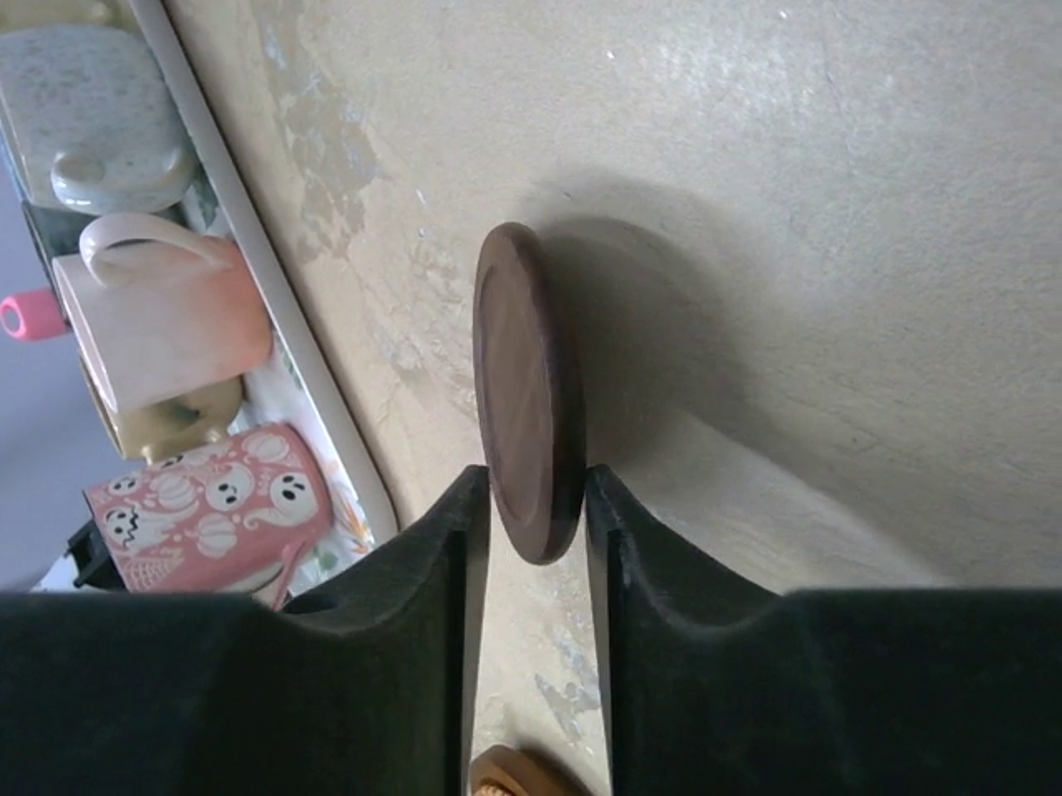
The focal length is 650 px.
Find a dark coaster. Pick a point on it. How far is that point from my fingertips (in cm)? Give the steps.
Where the fingertips would meet: pixel (537, 476), depth ≈ 15.0 cm
Dark coaster: pixel (528, 388), depth ≈ 15.2 cm
Ahead = object depth - fingertip depth = 15.2 - 15.0 = 0.2 cm
Right of the fingertips ≈ -0.2 cm
Down from the fingertips ≈ -2.0 cm
Distance = √(ahead² + right² + down²) = √(0.2² + (-0.2)² + (-2.0)²) = 2.0 cm
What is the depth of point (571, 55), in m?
0.150
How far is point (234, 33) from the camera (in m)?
0.302
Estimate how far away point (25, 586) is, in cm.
91.5
